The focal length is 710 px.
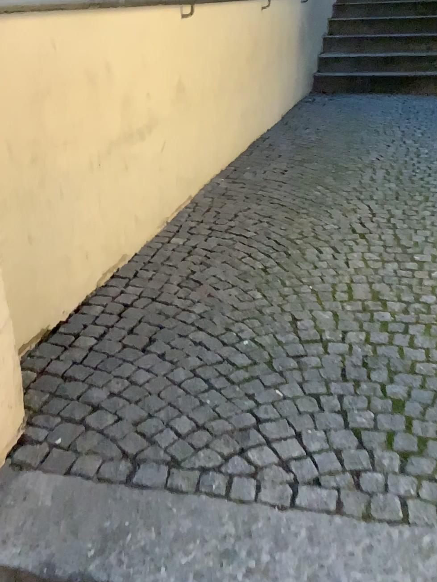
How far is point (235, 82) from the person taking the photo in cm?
396

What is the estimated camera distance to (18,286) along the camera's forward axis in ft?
6.02

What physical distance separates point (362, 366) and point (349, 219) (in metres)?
1.22

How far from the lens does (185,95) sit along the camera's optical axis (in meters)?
3.08

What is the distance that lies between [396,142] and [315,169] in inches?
33.9

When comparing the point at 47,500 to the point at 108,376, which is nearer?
the point at 47,500

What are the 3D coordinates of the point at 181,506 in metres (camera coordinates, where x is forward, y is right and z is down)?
(1.37, -0.07, 0.40)

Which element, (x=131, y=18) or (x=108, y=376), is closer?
(x=108, y=376)

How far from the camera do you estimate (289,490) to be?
1.41 meters

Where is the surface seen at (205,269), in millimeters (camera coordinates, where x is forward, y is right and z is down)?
(2442, -45, -74)

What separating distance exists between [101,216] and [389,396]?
1.08 m

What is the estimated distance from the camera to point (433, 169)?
3.69 m

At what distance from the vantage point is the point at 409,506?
4.46 feet

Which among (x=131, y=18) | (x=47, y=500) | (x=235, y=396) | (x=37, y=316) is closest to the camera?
(x=47, y=500)

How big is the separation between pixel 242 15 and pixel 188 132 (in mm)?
1280

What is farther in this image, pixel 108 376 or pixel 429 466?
pixel 108 376

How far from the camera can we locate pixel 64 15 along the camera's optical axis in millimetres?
1986

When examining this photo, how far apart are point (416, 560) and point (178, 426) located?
1.93 feet

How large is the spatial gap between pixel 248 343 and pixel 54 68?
92cm

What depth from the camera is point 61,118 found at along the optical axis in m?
1.97

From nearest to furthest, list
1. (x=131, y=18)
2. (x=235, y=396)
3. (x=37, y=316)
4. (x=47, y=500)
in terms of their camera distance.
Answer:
(x=47, y=500) < (x=235, y=396) < (x=37, y=316) < (x=131, y=18)

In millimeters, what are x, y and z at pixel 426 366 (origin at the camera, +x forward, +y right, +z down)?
(1837, 531, 192)

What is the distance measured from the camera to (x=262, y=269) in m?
2.45
